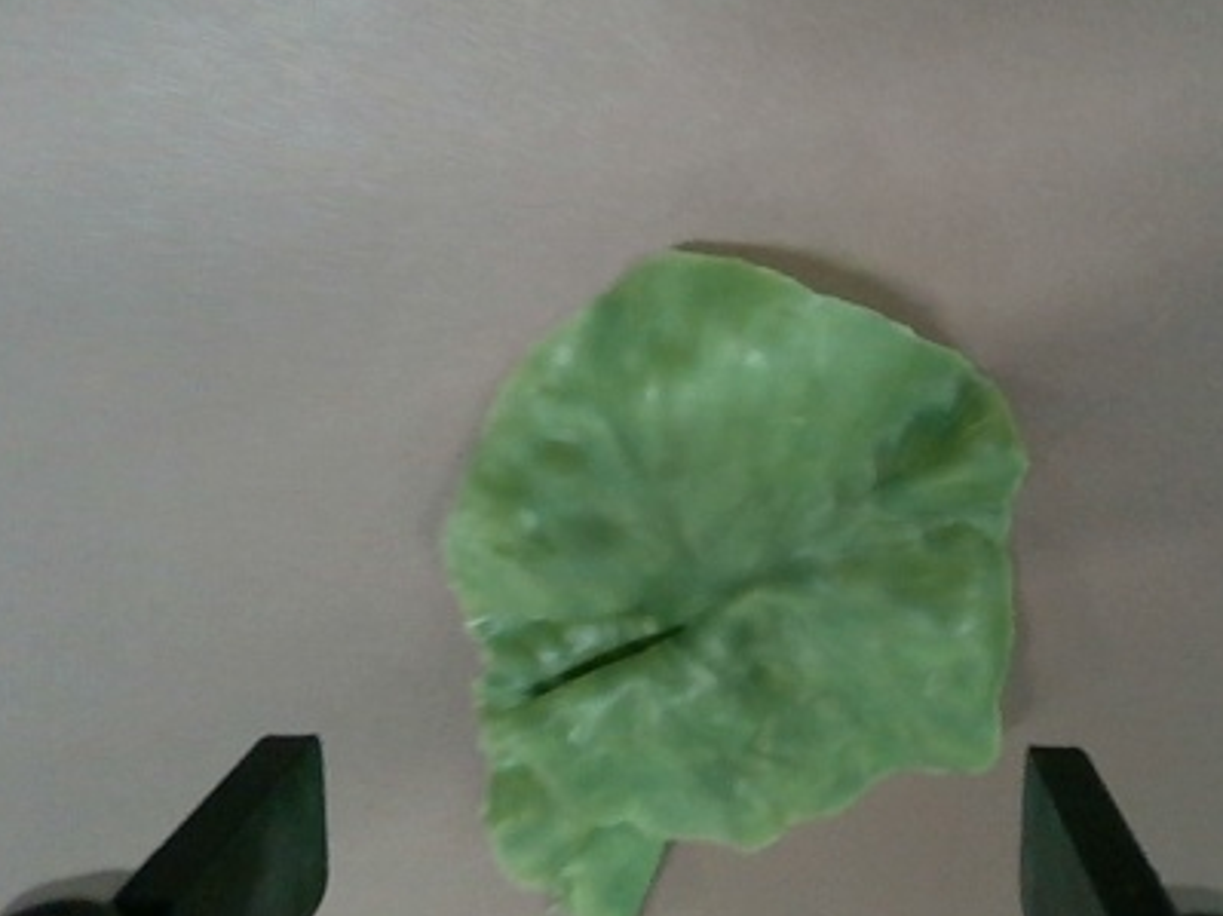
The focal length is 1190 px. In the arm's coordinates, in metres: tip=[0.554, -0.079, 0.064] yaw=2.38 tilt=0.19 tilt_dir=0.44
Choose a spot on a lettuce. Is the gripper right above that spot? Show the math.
Lettuce: at (743, 586)
Going straight down, the gripper lands at: (711, 637)
Gap right in the image ≈ 0.005 m
Gap up in the image ≈ 0.009 m
Image right, in the arm's axes = (cos(yaw), sin(yaw)) = (cos(2.38), sin(2.38)) = (-0.724, 0.690)
Image up, in the arm's axes = (-sin(yaw), cos(yaw)) = (-0.690, -0.724)
Move = gap right × image right + gap up × image up = 0.005 × (-0.724, 0.690) + 0.009 × (-0.690, -0.724) = (-0.010, -0.003) m
Target = tip + move = (0.554, -0.079) + (-0.010, -0.003) = (0.544, -0.082) m
Distance to move = √((-0.010)² + (-0.003)²) = 0.010 m
Lined up (within 0.02 m)? 0.010 < 0.02, so yes
